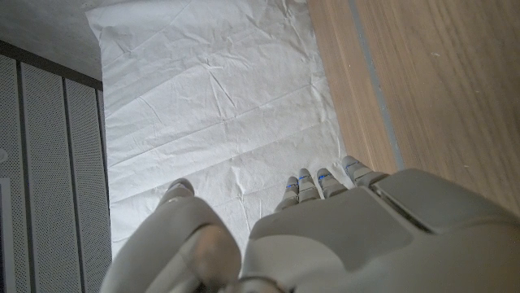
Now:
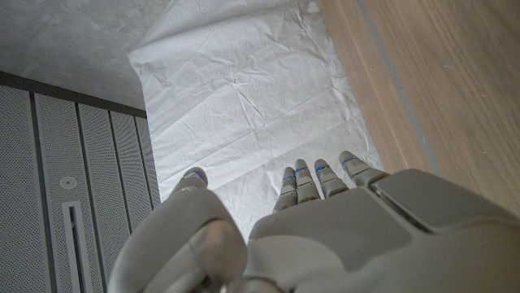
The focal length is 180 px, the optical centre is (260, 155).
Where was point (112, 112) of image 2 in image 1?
[67, 81]
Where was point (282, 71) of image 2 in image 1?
[260, 59]
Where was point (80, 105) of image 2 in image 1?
[24, 65]
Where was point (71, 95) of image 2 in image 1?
[11, 50]
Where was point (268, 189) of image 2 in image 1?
[232, 185]
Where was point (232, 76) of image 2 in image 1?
[206, 56]
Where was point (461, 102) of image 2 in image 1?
[446, 100]
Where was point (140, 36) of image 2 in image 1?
out of view
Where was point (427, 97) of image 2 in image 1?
[406, 96]
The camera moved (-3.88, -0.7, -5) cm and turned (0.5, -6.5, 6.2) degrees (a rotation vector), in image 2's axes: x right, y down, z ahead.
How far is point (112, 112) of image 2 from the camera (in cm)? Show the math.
Same point in image 1: (67, 81)
Lens distortion: small, but non-square pixels can throw off triangulation
Estimated depth ≈ 146.9 cm
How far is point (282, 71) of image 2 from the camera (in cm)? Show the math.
Same point in image 1: (260, 59)
Lens distortion: small, but non-square pixels can throw off triangulation
Estimated depth ≈ 61.0 cm
